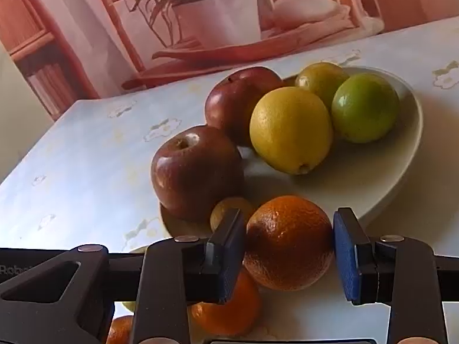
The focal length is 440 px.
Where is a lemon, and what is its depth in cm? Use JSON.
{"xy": [291, 131], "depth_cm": 28.4}
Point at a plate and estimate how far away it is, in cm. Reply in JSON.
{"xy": [360, 176], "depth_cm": 28.8}
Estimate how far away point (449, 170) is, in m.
0.27
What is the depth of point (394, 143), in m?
0.29
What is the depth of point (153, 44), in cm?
70.8
